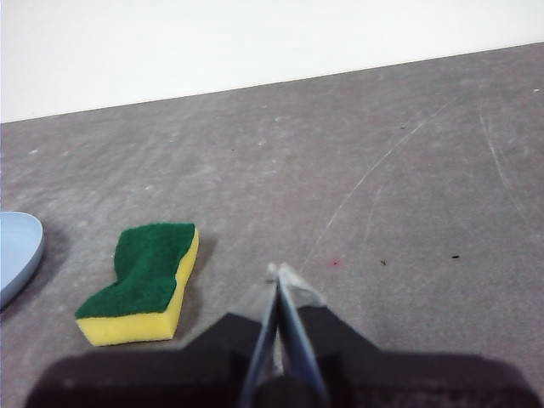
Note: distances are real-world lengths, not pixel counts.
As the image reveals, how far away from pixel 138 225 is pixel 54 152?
0.342m

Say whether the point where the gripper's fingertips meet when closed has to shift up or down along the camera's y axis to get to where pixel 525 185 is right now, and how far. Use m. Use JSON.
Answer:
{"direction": "up", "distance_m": 0.042}

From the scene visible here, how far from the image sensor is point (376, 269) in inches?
11.62

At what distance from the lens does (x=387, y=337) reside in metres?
0.246

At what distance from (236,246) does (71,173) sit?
1.123ft

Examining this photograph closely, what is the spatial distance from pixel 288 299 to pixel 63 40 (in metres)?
0.859

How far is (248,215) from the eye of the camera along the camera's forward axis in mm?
389

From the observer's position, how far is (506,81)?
0.566m

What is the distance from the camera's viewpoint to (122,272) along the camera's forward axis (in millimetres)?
303

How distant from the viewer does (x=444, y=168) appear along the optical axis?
1.303 feet

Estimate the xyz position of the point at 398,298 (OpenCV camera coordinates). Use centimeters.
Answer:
(8.3, 6.7, 26.9)

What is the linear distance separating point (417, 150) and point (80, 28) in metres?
0.684

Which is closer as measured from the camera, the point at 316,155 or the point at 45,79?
the point at 316,155

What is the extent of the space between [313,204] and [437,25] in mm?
502

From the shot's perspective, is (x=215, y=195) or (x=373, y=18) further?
(x=373, y=18)

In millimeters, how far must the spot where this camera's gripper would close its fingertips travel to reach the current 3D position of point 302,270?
178

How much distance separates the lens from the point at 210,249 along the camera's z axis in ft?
1.157

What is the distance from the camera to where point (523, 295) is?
25.3cm

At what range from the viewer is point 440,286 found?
27.2 centimetres

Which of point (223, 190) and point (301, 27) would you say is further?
point (301, 27)

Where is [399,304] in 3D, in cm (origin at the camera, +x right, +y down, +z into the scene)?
(8.3, 7.0, 26.5)

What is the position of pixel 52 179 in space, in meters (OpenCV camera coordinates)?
(-0.324, -0.033, 0.551)

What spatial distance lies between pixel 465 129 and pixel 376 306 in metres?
0.295

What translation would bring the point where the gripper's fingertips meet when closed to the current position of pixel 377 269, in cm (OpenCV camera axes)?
(7.6, 2.6, 16.1)

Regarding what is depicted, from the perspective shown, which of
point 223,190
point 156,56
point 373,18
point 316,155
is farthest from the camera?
point 156,56

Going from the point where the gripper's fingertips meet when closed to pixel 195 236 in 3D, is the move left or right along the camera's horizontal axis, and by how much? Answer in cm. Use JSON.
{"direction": "left", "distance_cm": 7.2}

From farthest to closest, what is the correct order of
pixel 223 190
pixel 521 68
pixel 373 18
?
pixel 373 18, pixel 521 68, pixel 223 190
